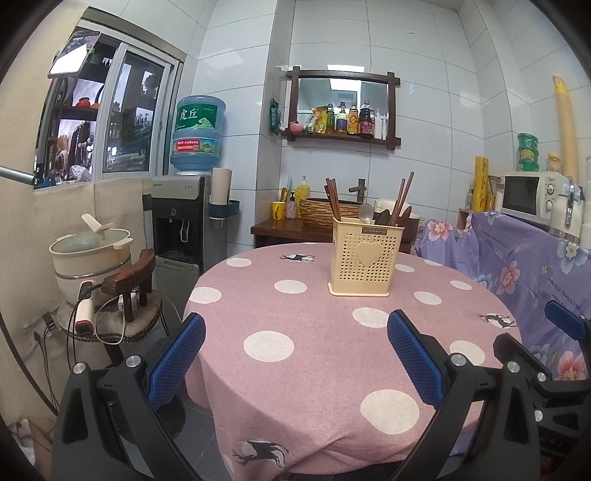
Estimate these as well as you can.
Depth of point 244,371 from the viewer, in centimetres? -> 24.7 centimetres
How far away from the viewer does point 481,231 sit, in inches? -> 38.6 inches
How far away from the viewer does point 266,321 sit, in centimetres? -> 36.4 centimetres
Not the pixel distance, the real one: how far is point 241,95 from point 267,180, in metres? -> 0.532 metres
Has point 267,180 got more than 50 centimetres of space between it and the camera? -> yep
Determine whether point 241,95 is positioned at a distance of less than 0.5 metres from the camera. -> nope
